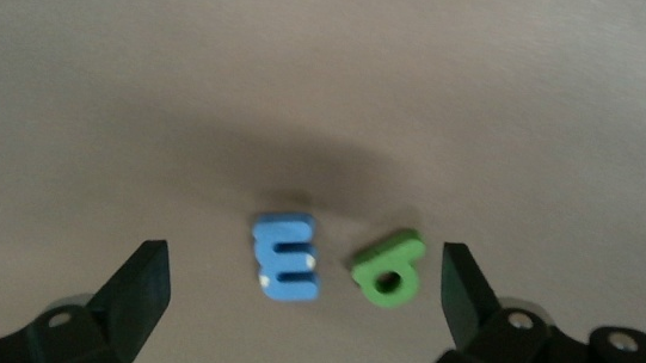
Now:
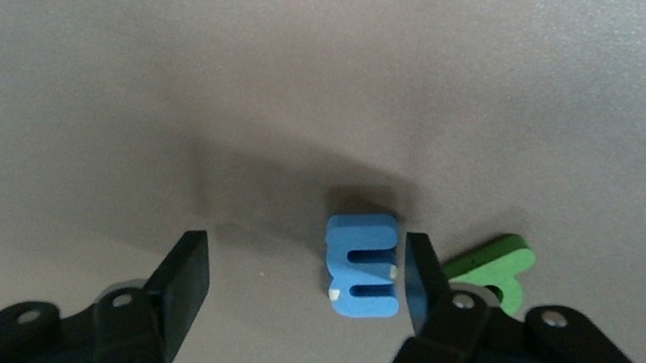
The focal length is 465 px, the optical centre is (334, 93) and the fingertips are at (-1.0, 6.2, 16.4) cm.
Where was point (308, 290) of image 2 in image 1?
[242, 276]
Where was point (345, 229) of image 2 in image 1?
[270, 225]
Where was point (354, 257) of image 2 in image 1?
[278, 249]
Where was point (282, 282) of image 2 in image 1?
[221, 269]
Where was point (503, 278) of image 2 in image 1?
[400, 265]
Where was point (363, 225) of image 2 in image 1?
[285, 221]
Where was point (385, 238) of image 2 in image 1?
[303, 232]
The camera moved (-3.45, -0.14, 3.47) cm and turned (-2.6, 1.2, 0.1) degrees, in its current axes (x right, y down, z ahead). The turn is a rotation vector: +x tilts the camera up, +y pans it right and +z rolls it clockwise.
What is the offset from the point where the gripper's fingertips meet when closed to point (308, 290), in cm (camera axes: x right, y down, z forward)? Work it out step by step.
In image 1: (242, 276)
Lens distortion: small
With the camera's turn undone = (242, 276) rotated by (2.6, -1.2, -0.1) degrees = (234, 253)
Shift in x = 234 - 308 = -74 px
Pixels from centre = 234 - 334 = -100 px
Depth = (focal length * move right - pixels from centre * move ahead) / shift = (465 * (-3.45) - (-100) * 3.47) / (-74) = (-1604.25 - (-347)) / (-74) = -1257.25 / (-74) = 17.0 cm
Right of the camera = (x - centre x) * depth / focal length = (308 - 334) * 17.0 / 465 = -1.0 cm
Down from the camera = (y - centre y) * depth / focal length = (290 - 93) * 17.0 / 465 = 7.2 cm
From the fingertips = (right, down, depth) - fingertips = (-1.0, 7.2, 17.0) - (-1.0, 6.2, 16.4) = (0.0, 1.0, 0.6) cm
Is that point where the fingertips would close? maybe
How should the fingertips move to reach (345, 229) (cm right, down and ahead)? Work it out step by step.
In image 1: (270, 225)
Lens distortion: small
With the camera's turn undone = (270, 225) rotated by (2.6, -1.2, -0.1) degrees = (261, 203)
Shift in x = 261 - 345 = -84 px
Pixels from centre = 261 - 334 = -73 px
Depth = (focal length * move right - pixels from centre * move ahead) / shift = (465 * (-3.45) - (-73) * 3.47) / (-84) = (-1604.25 - (-253.31)) / (-84) = -1350.94 / (-84) = 16.1 cm
Right of the camera = (x - centre x) * depth / focal length = (345 - 334) * 16.1 / 465 = 0.4 cm
Down from the camera = (y - centre y) * depth / focal length = (229 - 93) * 16.1 / 465 = 4.7 cm
From the fingertips = (right, down, depth) - fingertips = (0.4, 4.7, 16.1) - (-1.0, 6.2, 16.4) = (1.4, -1.5, -0.3) cm
Is that point where the fingertips would close? maybe
